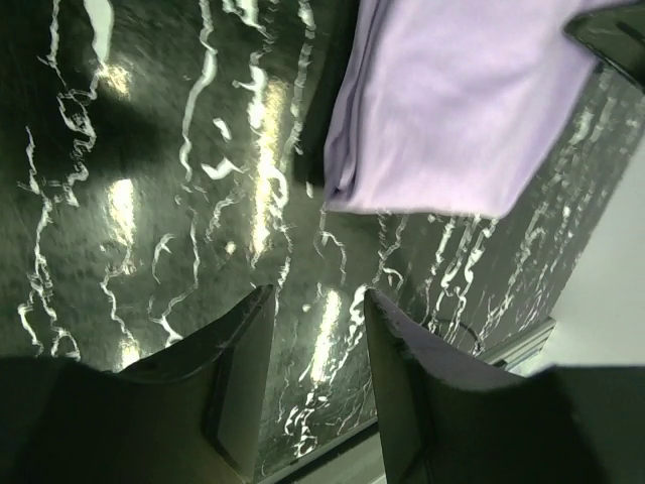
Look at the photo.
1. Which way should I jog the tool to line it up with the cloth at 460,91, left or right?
Right.
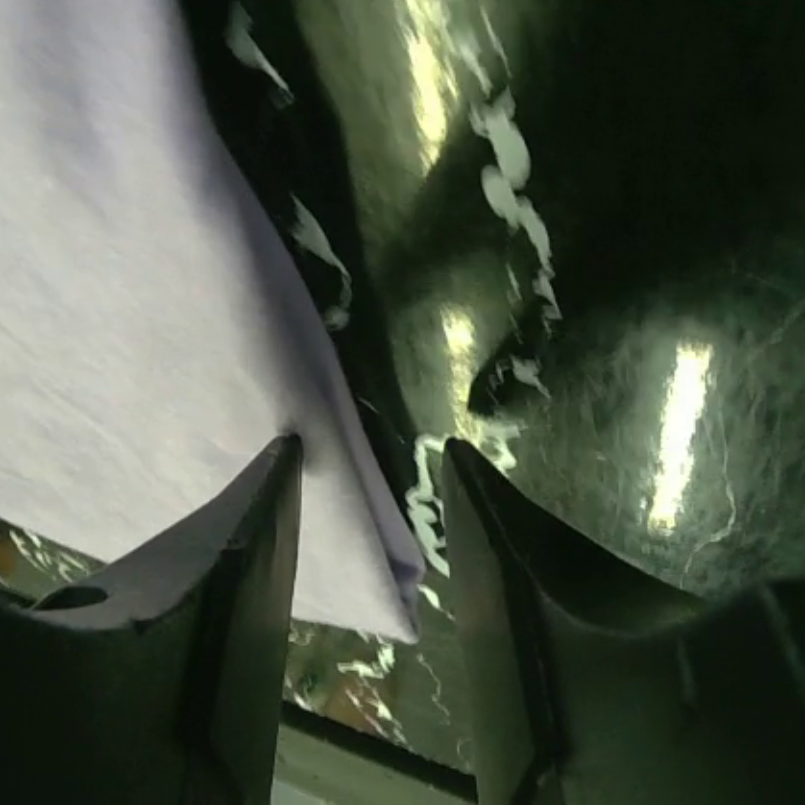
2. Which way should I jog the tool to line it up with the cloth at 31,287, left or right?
Left.
